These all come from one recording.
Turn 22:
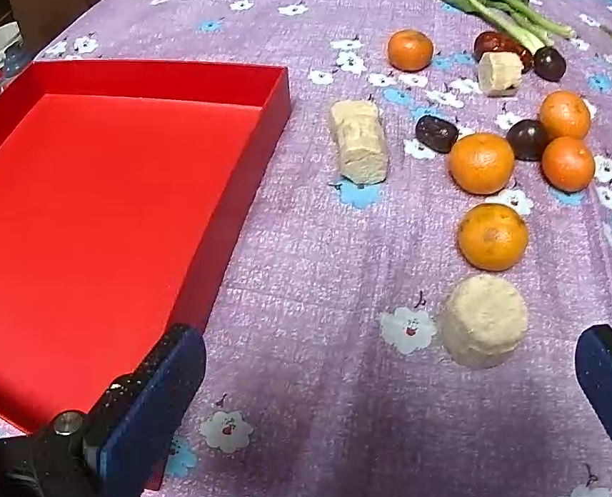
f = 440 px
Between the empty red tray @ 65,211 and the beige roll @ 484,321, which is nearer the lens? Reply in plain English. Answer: Checking the beige roll @ 484,321 against the empty red tray @ 65,211, the one with less depth is the beige roll.
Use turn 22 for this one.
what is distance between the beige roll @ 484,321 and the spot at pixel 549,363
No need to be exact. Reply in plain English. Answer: Straight-line distance, the beige roll @ 484,321 to the spot at pixel 549,363: 5 centimeters.
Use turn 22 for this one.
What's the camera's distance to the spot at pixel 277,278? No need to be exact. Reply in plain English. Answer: The distance between the camera and the spot at pixel 277,278 comes out to 21 centimeters.
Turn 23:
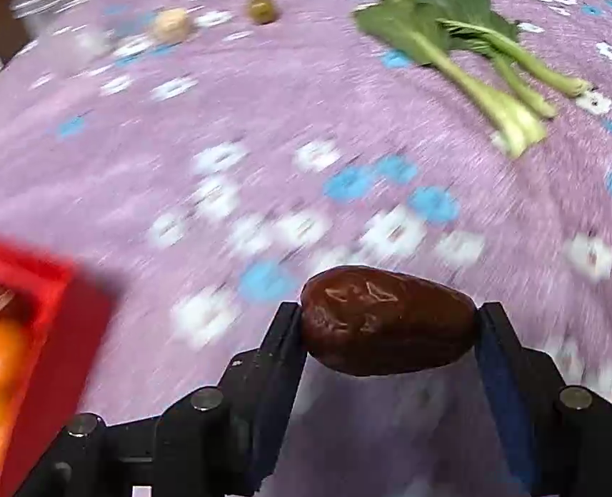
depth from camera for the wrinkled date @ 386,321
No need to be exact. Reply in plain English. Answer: The z-distance from the camera to the wrinkled date @ 386,321 is 10 centimeters.
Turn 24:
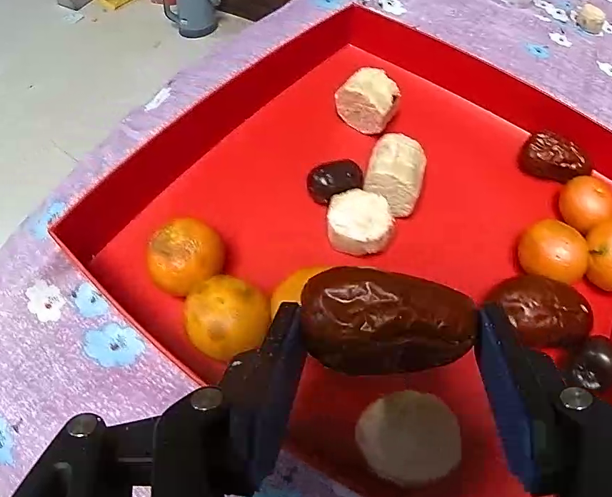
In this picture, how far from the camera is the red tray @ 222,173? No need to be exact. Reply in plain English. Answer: The distance between the camera and the red tray @ 222,173 comes out to 22 centimeters.
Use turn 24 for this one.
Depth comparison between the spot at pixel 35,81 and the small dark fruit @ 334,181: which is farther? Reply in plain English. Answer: Of the spot at pixel 35,81 and the small dark fruit @ 334,181, the one with the larger depth is the spot at pixel 35,81.
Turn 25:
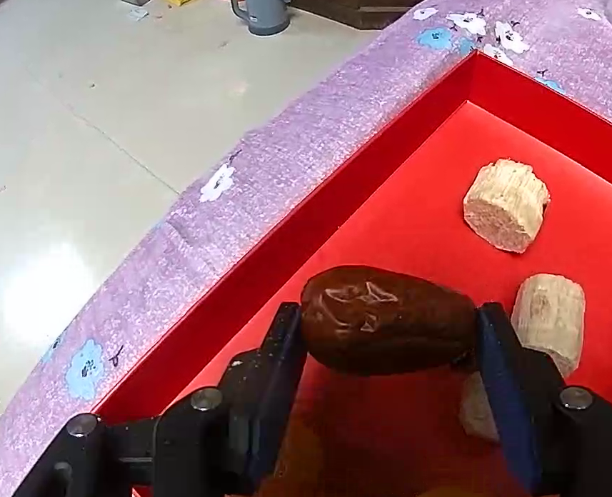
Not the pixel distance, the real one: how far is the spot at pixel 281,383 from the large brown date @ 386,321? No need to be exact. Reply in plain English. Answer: The vector from the spot at pixel 281,383 to the large brown date @ 386,321 has a length of 3 centimeters.
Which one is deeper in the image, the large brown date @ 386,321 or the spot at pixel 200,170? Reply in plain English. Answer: Of the spot at pixel 200,170 and the large brown date @ 386,321, the one sitting further away is the spot at pixel 200,170.
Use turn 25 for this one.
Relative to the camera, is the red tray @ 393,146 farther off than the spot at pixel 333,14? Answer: no
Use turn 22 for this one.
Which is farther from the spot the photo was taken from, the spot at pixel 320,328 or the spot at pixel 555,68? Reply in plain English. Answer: Of the spot at pixel 320,328 and the spot at pixel 555,68, the one farther from the camera is the spot at pixel 555,68.
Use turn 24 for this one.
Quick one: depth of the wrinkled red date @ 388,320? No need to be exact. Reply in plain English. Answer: From the lens, the wrinkled red date @ 388,320 is about 10 centimeters away.
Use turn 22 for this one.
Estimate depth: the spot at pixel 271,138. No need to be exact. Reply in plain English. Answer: From where the picture was taken, the spot at pixel 271,138 is about 25 centimeters away.
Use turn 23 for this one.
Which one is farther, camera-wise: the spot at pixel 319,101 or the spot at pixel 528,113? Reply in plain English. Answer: Seen from the camera, of the spot at pixel 319,101 and the spot at pixel 528,113 the further one is the spot at pixel 319,101.
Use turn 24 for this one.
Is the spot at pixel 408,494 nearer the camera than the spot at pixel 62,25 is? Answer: yes
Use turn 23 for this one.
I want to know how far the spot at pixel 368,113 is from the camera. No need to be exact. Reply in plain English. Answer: The spot at pixel 368,113 sits 23 centimeters from the camera.
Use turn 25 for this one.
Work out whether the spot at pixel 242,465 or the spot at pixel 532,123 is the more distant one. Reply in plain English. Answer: Comparing the spot at pixel 532,123 and the spot at pixel 242,465, the more distant object is the spot at pixel 532,123.
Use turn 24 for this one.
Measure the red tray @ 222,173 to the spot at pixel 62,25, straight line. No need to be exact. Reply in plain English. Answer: Straight-line distance, the red tray @ 222,173 to the spot at pixel 62,25: 204 centimeters.
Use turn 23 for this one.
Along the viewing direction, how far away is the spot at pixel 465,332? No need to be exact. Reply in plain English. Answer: The z-distance from the camera to the spot at pixel 465,332 is 11 centimeters.
